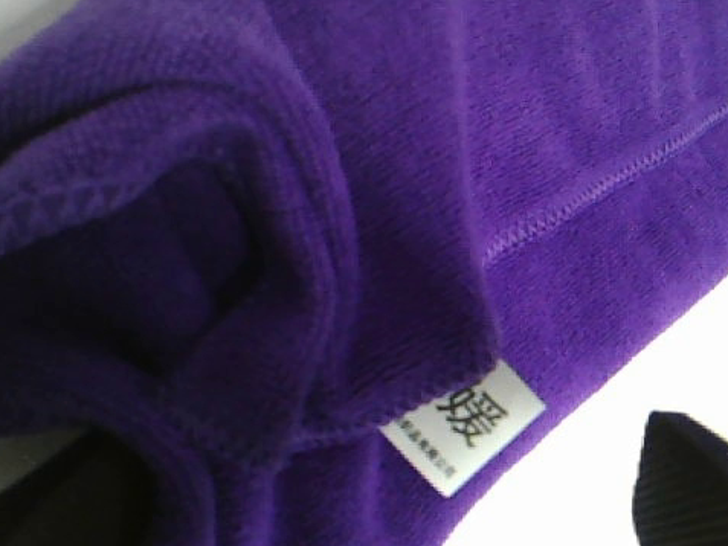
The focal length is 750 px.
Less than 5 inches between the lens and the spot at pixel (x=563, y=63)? nope
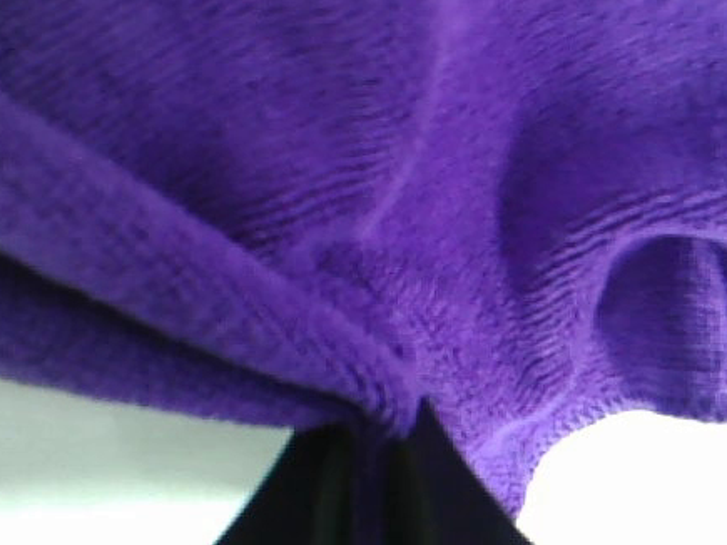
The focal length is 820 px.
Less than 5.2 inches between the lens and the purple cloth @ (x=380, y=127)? yep
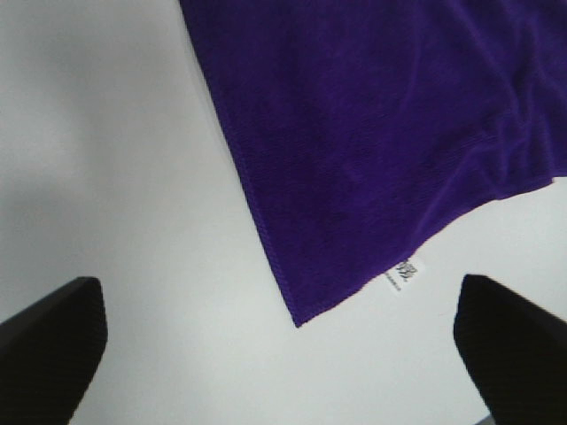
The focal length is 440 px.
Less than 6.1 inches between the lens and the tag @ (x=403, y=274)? nope
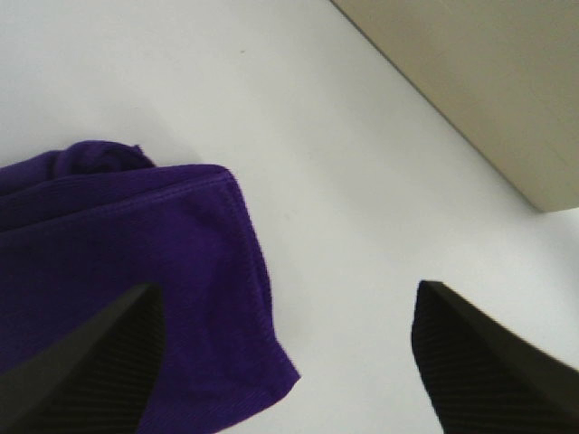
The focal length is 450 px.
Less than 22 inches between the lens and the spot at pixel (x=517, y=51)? yep
